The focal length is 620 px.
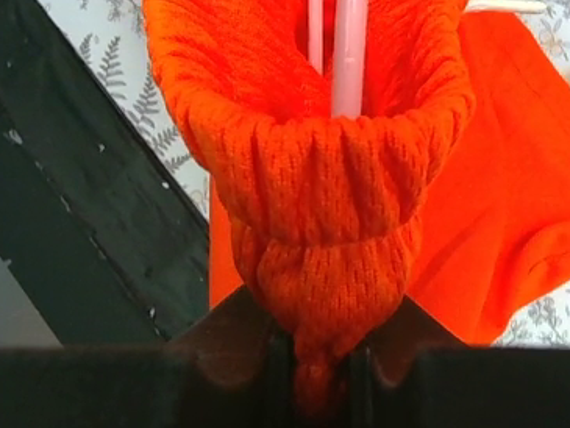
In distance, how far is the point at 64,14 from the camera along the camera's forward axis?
1.382ft

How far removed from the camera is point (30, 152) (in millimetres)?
422

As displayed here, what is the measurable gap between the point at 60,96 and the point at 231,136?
0.38 meters

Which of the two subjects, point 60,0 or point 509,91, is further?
point 60,0

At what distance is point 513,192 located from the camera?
343mm

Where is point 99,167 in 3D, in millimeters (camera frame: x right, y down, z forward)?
(-123, -31, 415)

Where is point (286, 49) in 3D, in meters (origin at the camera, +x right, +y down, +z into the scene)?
(0.000, -0.034, 0.124)

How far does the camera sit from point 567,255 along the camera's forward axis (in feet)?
1.12

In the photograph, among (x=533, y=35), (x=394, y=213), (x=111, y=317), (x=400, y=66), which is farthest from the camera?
(x=111, y=317)

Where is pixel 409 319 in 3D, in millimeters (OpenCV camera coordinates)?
(18, 15, 89)

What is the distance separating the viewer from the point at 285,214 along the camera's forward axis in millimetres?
83

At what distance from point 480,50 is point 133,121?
0.745 feet

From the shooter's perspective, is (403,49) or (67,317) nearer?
(403,49)

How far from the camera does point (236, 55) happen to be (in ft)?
0.38

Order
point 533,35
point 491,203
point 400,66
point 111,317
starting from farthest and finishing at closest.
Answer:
point 111,317
point 533,35
point 491,203
point 400,66

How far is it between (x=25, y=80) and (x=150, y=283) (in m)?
0.16

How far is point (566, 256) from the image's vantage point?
1.119 feet

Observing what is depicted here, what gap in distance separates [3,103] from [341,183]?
40.4 centimetres

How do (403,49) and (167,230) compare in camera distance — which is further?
(167,230)

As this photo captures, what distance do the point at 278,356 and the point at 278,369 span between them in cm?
1.0

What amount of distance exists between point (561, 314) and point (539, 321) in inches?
0.55

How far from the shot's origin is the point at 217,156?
0.09 meters

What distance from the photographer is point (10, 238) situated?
0.42 metres
